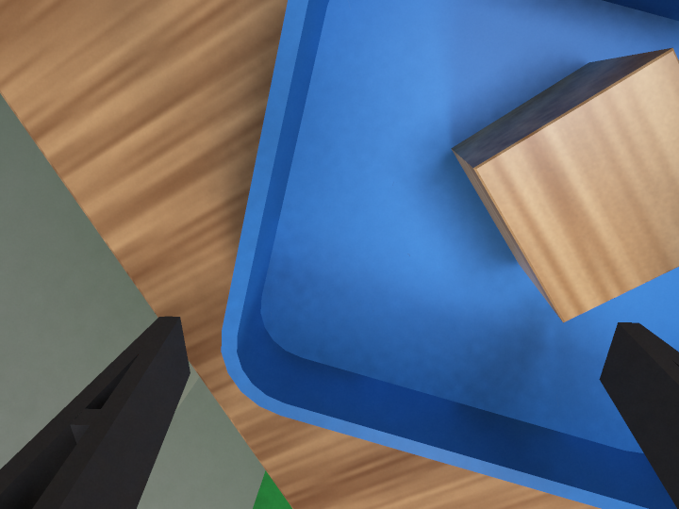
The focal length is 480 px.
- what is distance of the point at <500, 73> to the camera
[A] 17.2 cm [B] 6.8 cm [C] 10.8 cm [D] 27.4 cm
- [C] 10.8 cm
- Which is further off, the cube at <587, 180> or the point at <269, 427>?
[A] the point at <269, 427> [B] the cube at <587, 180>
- [A] the point at <269, 427>
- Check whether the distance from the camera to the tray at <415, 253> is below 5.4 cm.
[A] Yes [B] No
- [B] No
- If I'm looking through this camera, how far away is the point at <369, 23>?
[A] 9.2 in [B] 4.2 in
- [B] 4.2 in
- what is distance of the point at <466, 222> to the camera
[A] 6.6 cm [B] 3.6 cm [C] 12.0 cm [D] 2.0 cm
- [C] 12.0 cm
